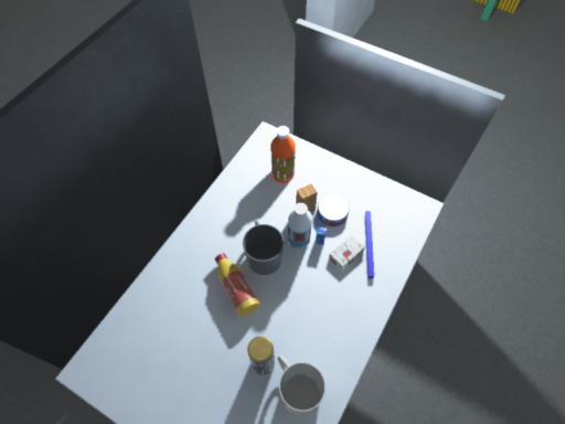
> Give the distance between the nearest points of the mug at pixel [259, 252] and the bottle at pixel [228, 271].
0.026 metres
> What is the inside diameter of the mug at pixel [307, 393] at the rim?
0.087 metres
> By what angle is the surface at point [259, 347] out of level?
0 deg
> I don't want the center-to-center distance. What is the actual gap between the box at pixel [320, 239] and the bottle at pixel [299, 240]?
0.013 metres
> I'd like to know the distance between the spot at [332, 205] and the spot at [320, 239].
0.102 metres
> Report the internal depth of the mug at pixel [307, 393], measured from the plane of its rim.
0.106 metres
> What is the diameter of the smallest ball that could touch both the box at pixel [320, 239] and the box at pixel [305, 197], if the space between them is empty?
0.070 metres
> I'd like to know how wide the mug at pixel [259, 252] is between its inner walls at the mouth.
0.093 metres
